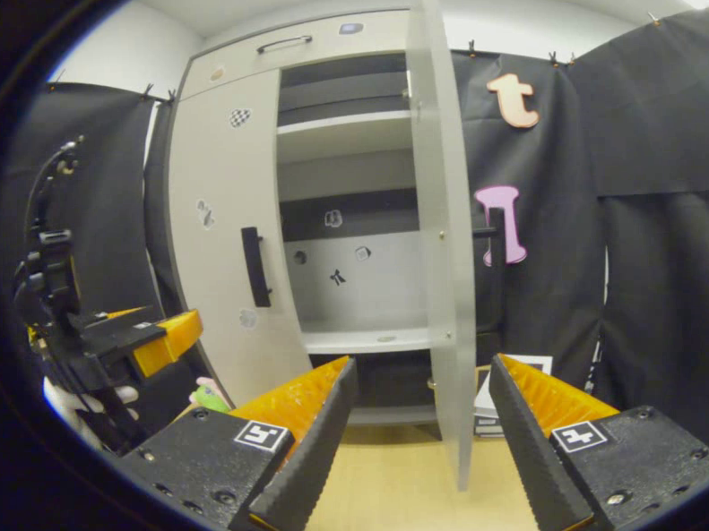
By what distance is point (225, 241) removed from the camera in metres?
0.484

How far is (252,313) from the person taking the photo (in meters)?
0.513

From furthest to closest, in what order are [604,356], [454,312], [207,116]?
[604,356]
[207,116]
[454,312]

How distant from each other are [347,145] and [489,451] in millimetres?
901

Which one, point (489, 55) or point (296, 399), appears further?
point (489, 55)

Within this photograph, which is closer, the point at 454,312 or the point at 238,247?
the point at 454,312

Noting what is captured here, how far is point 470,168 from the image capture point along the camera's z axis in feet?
2.871

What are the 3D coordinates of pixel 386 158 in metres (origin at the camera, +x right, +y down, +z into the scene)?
(0.073, -0.314, 0.693)

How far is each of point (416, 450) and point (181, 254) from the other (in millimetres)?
720

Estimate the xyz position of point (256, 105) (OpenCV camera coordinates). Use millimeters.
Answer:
(-197, -317, 427)

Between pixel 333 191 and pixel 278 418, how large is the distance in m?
0.712

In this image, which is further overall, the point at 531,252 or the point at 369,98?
the point at 531,252

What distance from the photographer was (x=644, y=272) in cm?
60.2

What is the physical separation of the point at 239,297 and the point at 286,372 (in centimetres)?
19.4

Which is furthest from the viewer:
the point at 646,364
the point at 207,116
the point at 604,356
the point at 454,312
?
the point at 604,356

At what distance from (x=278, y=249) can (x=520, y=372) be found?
423 mm

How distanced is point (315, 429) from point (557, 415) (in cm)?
8.9

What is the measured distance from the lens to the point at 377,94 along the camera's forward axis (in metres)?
0.604

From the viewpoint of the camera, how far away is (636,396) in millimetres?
632

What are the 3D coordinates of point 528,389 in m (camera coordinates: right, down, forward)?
(0.072, 0.064, 0.098)

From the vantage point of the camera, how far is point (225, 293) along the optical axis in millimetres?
511

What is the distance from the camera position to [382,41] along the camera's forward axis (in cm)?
36.4

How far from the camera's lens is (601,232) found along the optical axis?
780mm
